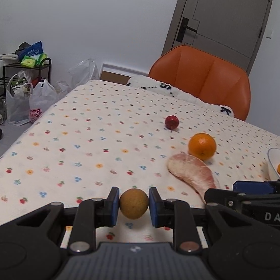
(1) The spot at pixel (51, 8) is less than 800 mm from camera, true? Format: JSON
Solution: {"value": false}
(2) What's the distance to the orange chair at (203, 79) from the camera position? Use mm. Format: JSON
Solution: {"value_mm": 822}
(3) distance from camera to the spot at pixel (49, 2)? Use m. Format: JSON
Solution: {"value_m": 1.254}
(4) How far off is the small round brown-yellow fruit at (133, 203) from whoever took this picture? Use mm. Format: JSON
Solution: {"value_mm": 134}
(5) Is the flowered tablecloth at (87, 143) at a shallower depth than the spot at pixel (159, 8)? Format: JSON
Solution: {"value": true}
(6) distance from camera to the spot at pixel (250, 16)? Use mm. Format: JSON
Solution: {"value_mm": 1263}
